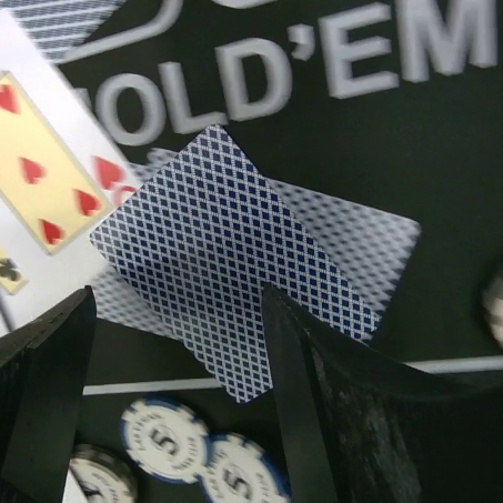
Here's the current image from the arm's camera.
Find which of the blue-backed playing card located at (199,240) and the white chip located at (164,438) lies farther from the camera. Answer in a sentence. Of the blue-backed playing card located at (199,240) and the white chip located at (164,438), the one with the larger depth is the white chip.
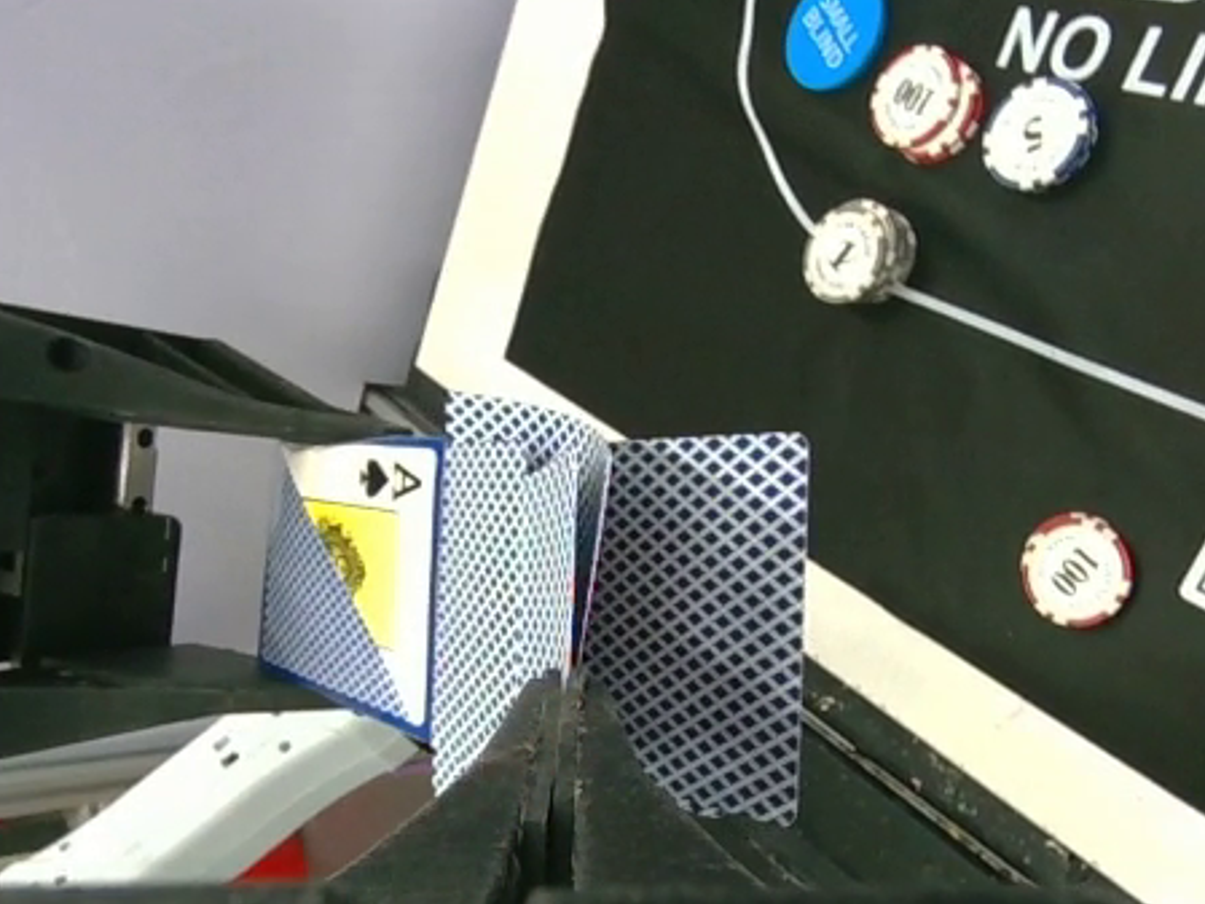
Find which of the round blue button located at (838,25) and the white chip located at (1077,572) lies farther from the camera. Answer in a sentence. Of the round blue button located at (838,25) and the white chip located at (1077,572), the one with the larger depth is the round blue button.
